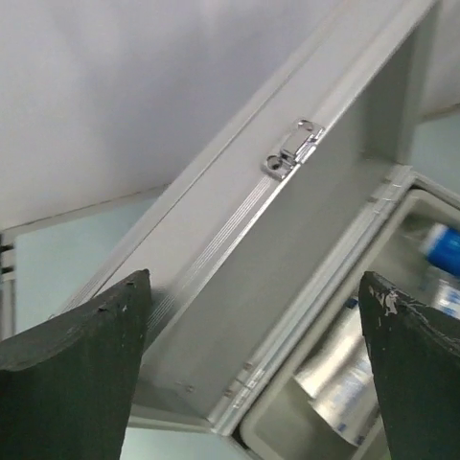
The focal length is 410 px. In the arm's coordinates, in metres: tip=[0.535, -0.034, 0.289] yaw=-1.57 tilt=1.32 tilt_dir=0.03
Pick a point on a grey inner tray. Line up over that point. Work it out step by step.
Grey inner tray: pixel (285, 433)
Going straight down, the gripper lands at: (284, 353)
Error right in the picture ≈ -0.003 m
Error up in the picture ≈ -0.051 m
Picture right, in the arm's axes = (cos(yaw), sin(yaw)) = (cos(-1.57), sin(-1.57)) = (0.001, -1.000)
Picture up, in the arm's axes = (-sin(yaw), cos(yaw)) = (1.000, 0.001)
Move = error right × picture right + error up × picture up = -0.003 × (0.001, -1.000) + (-0.051) × (1.000, 0.001) = (-0.051, 0.003) m
New position = tip + move = (0.535, -0.034) + (-0.051, 0.003) = (0.484, -0.031) m
Distance to move = √((-0.051)² + 0.003²) = 0.051 m
Lined up already (within 0.02 m)? 0.051 ≥ 0.02, so no
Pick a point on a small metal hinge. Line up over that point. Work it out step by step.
Small metal hinge: pixel (299, 144)
Going straight down, the gripper lands at: (284, 353)
Error right in the picture ≈ 0.017 m
Error up in the picture ≈ 0.052 m
Picture right, in the arm's axes = (cos(yaw), sin(yaw)) = (cos(-1.57), sin(-1.57)) = (0.001, -1.000)
Picture up, in the arm's axes = (-sin(yaw), cos(yaw)) = (1.000, 0.001)
Move = error right × picture right + error up × picture up = 0.017 × (0.001, -1.000) + 0.052 × (1.000, 0.001) = (0.052, -0.017) m
New position = tip + move = (0.535, -0.034) + (0.052, -0.017) = (0.587, -0.051) m
Distance to move = √(0.052² + (-0.017)²) = 0.055 m
Lined up already (within 0.02 m)? 0.055 ≥ 0.02, so no
